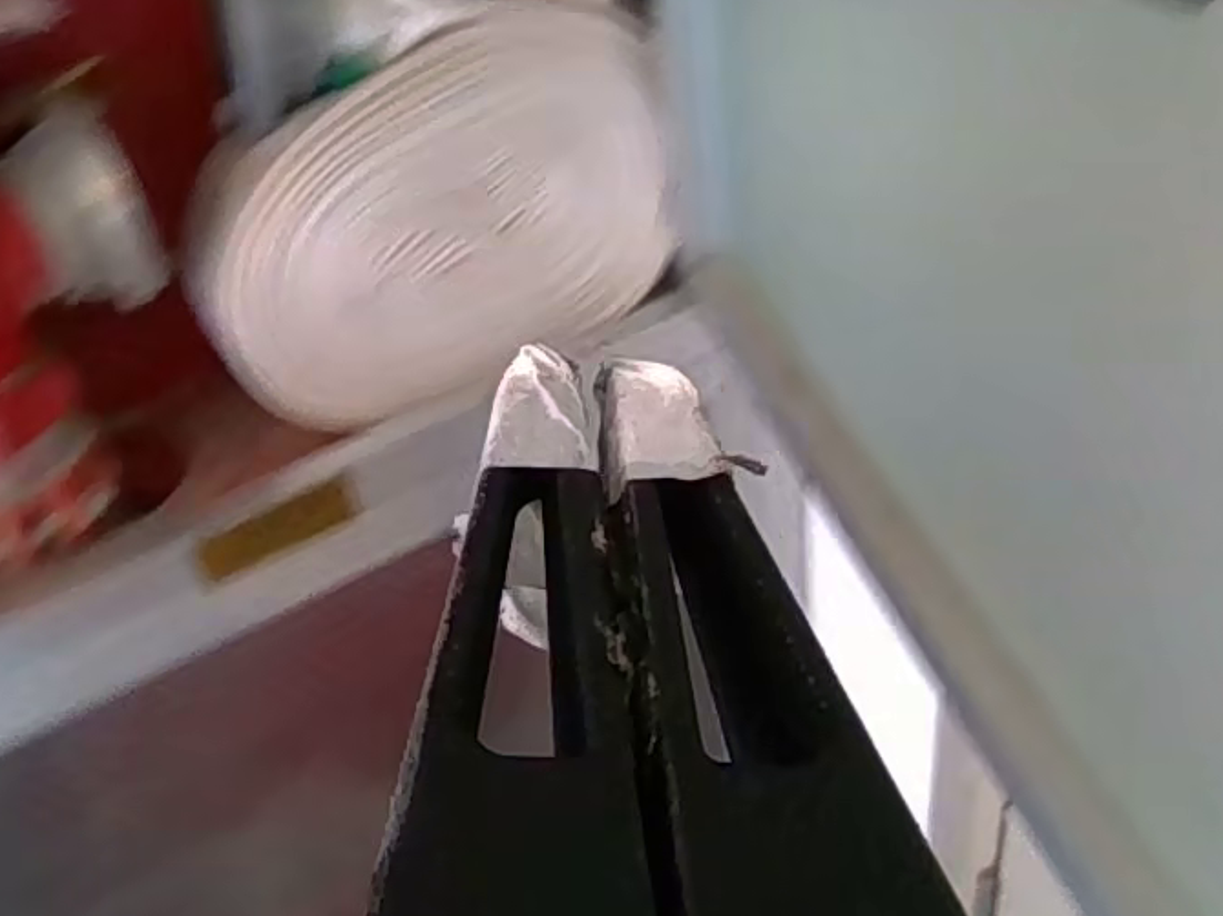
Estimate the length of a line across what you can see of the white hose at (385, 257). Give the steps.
True size ≈ 26.0 cm
Opposite edges: (222, 351), (655, 102)
Size in the image = √((655 - 222)² + (351 - 102)²) = 499 px
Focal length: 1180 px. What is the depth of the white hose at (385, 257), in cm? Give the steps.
Distance from the camera = focal length × true size / size in the image = 1180 × 26.0 / 499 = 61.5 cm
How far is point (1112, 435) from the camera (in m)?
0.345
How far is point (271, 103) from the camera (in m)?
0.558
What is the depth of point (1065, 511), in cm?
37.8
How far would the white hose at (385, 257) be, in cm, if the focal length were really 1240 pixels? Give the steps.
Distance from the camera = focal length × true size / size in the image = 1240 × 26.0 / 499 = 64.6 cm
